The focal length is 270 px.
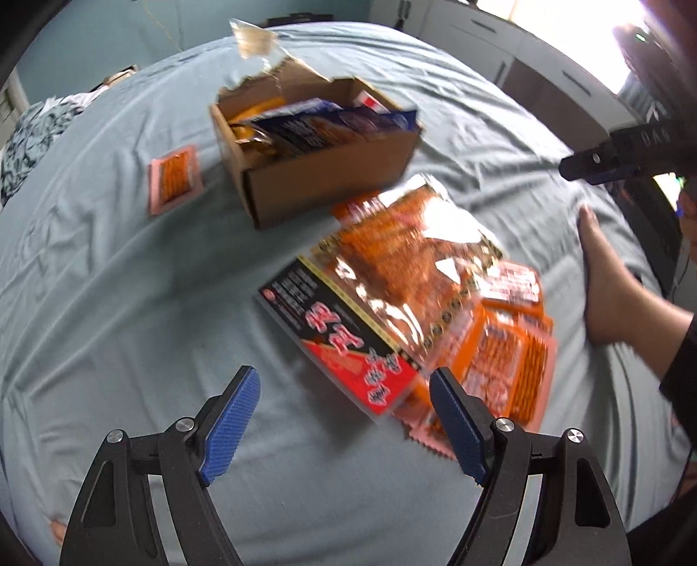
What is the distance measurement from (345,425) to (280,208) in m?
0.186

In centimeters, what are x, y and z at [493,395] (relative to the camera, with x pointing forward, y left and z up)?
(19.6, -12.8, -8.5)

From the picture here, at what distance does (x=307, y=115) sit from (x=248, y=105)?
11.9 centimetres

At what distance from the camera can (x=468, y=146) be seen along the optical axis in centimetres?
32.7

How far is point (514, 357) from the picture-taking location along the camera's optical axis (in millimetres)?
214

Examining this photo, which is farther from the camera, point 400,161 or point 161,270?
point 400,161

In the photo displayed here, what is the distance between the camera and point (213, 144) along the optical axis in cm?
27.4

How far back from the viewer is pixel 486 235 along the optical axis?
10.44 inches

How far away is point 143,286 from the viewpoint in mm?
197

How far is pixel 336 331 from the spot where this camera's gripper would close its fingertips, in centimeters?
6.7

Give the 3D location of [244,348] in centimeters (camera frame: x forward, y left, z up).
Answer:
(19.3, 7.8, -3.9)

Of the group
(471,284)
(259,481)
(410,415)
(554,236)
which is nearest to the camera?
(259,481)

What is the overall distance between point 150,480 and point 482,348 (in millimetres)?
313

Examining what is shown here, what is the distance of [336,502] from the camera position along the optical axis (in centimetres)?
15.7

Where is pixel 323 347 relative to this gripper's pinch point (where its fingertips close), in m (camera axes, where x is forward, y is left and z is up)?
(0.061, 0.016, -0.002)

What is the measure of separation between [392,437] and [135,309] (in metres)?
0.245

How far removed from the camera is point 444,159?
307 mm

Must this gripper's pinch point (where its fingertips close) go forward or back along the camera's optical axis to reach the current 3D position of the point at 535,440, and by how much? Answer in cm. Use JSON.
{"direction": "back", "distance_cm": 6.9}

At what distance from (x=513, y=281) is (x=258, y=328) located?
10.07 inches

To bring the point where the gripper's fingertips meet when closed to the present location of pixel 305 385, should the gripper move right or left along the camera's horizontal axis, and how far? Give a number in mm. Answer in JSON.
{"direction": "left", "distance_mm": 30}

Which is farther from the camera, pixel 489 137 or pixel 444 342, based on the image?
pixel 489 137

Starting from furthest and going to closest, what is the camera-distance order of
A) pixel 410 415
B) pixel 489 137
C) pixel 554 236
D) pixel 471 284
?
pixel 489 137 → pixel 554 236 → pixel 471 284 → pixel 410 415

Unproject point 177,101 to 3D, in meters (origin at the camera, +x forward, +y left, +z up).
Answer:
(0.323, 0.312, 0.363)

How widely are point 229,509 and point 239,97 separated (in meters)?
0.372

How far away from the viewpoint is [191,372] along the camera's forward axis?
0.179 meters

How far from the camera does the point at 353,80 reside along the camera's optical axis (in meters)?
0.245

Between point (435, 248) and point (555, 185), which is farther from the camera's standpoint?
point (555, 185)
